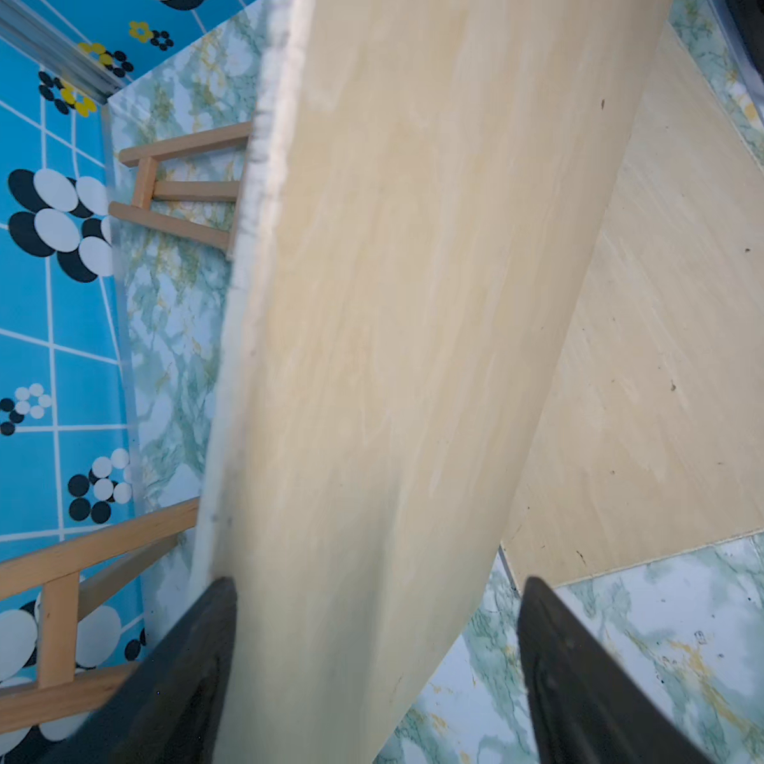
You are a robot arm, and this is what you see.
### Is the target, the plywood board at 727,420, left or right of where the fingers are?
right

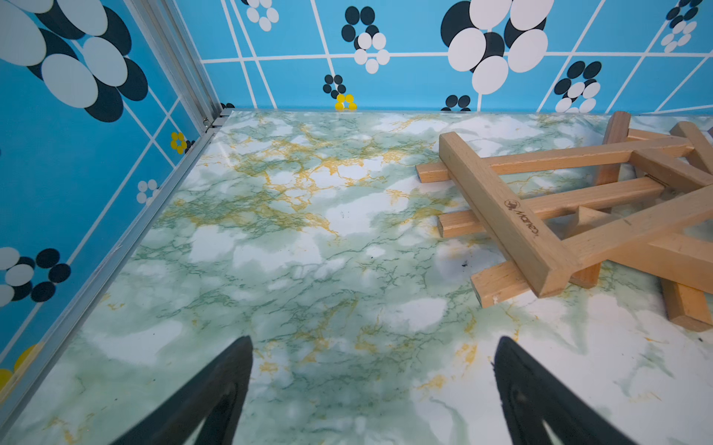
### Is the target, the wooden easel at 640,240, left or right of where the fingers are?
right

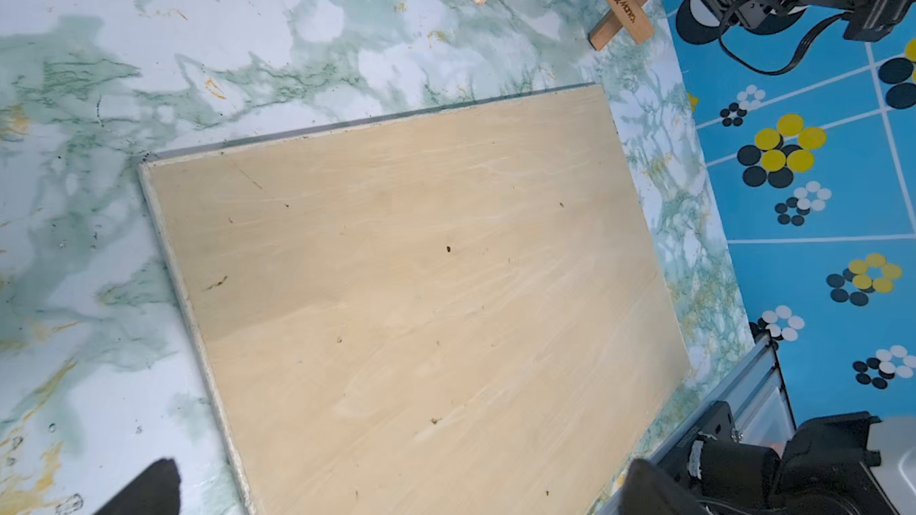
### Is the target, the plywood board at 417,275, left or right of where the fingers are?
right

